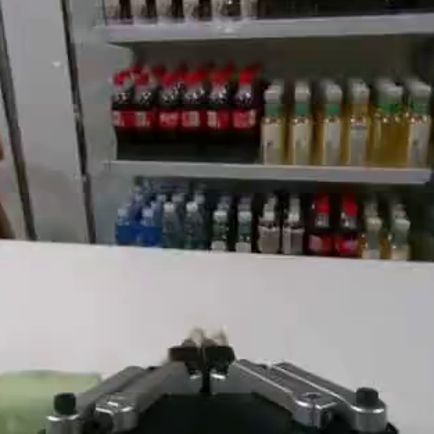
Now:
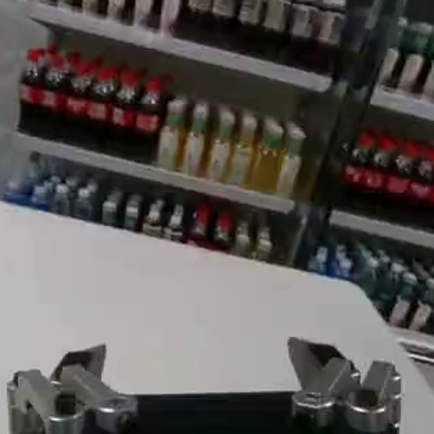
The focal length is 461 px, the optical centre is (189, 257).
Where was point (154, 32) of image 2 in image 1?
[236, 20]
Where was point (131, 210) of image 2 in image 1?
[243, 215]
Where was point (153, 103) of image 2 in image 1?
[247, 96]
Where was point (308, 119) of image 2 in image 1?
[433, 69]
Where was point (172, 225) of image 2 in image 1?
[290, 222]
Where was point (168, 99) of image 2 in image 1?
[263, 87]
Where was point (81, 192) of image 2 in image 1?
[188, 206]
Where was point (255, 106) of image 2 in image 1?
[365, 69]
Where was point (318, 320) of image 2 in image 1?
out of view
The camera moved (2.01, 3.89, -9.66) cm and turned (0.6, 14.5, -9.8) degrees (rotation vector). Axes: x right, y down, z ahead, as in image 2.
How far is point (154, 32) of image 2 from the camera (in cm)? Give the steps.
Same point in image 1: (236, 20)
Lens distortion: small
Without the rotation = (236, 20) rotated by (-0.6, -14.5, 9.8) degrees = (158, 29)
Disparity in x = 158 - 154 = 4 px, too small to triangulate
Depth ≈ 126.7 cm
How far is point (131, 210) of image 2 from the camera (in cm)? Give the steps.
Same point in image 1: (243, 215)
Lens distortion: small
Without the rotation = (243, 215) rotated by (-0.6, -14.5, 9.8) degrees = (132, 220)
Disparity in y = 220 - 210 = 10 px
Pixels from centre = 220 - 257 = -37 px
Depth = (focal length × move down - pixels from centre × move ahead) / disparity = (461 × 3.89 - (-37) × (-9.66)) / 10 = (1793.29 - 357.42) / 10 = 1435.87 / 10 = 143.6 cm
